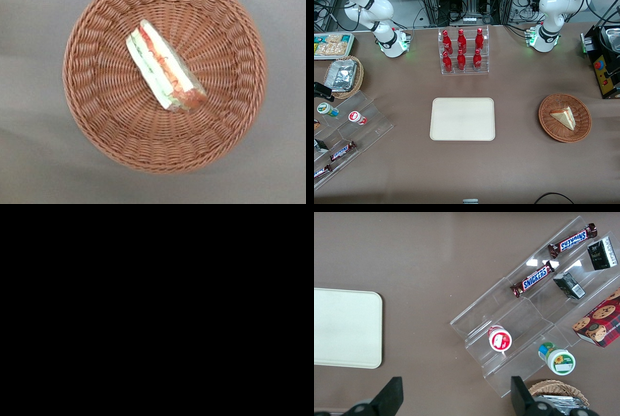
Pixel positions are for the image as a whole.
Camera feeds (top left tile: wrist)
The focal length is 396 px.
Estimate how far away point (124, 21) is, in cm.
59.7
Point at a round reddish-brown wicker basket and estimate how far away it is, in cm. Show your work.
Pixel: (103, 112)
Edges: (93, 1), (236, 143)
Apparent size = sqrt((236 - 93)^2 + (143 - 1)^2) = 202 px
True size ≈ 29.1 cm
Depth = focal length * true size / apparent size = 396 * 29.1 / 202 = 57.0 cm
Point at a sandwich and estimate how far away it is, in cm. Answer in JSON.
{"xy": [165, 67], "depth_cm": 52.2}
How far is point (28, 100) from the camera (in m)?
0.632
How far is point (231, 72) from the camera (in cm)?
60.5
